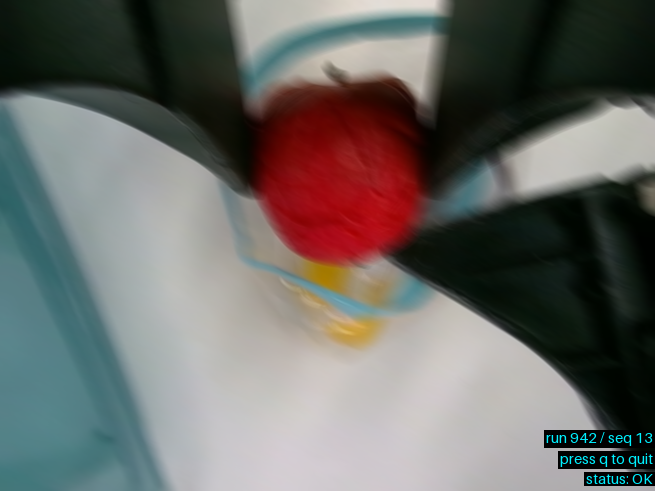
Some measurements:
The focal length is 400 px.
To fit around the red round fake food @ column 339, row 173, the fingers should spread 53 mm.
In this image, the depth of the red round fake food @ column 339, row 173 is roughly 117 mm.
